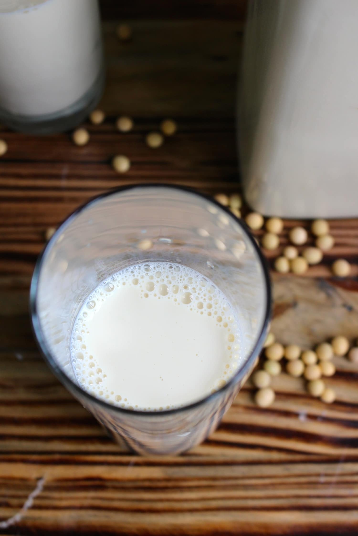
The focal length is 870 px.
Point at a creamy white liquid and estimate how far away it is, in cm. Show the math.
Pixel: (154, 337)
Edge pixels: (71, 350), (238, 326)
Apparent size = sqrt((238 - 71)^2 + (350 - 326)^2) = 169 px
Actual size: about 6.1 cm
Distance = focal length * actual size / apparent size = 870 * 6.1 / 169 = 31.4 cm
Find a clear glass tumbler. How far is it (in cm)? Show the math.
Pixel: (135, 243)
Edge pixels: (139, 185), (165, 453)
Apparent size = sqrt((165 - 139)^2 + (453 - 185)^2) = 269 px
Actual size: about 9.3 cm
Distance = focal length * actual size / apparent size = 870 * 9.3 / 269 = 30.1 cm
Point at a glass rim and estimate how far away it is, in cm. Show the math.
Pixel: (100, 401)
Edge pixels: (29, 311), (270, 296)
Apparent size = sqrt((270 - 29)^2 + (311 - 296)^2) = 241 px
Actual size: about 7.4 cm
Distance = focal length * actual size / apparent size = 870 * 7.4 / 241 = 26.7 cm
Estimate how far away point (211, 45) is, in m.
0.412
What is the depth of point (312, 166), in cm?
33.9
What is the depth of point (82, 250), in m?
0.314
